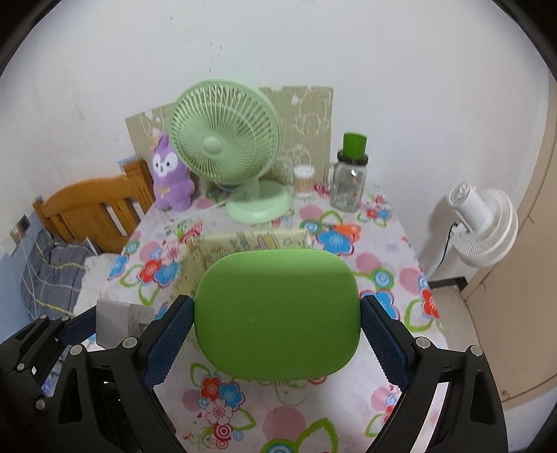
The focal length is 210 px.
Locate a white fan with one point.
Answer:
(484, 223)

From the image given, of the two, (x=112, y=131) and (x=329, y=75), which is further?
(x=112, y=131)

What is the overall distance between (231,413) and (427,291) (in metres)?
0.40

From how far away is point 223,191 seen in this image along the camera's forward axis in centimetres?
61.3

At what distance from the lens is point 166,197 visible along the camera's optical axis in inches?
20.68

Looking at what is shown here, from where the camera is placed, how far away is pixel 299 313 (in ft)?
0.34

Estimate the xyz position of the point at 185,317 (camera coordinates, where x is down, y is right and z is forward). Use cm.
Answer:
(4.0, -4.6, 9.6)

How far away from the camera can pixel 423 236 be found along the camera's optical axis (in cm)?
75.3

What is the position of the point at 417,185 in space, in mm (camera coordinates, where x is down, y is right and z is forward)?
(-179, 474, 596)

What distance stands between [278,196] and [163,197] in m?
0.32

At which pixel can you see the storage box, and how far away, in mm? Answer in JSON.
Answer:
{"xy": [243, 240], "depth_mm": 337}

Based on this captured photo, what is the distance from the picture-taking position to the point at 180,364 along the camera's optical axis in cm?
27.3

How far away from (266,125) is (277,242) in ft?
0.62

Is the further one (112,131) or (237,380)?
(112,131)

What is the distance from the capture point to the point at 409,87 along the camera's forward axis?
1.252ft

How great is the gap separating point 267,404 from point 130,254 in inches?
18.07

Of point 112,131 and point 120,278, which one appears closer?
point 120,278

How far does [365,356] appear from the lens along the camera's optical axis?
10.59 inches

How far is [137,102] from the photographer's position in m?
0.42

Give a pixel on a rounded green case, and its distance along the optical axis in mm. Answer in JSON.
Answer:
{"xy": [276, 313], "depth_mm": 104}
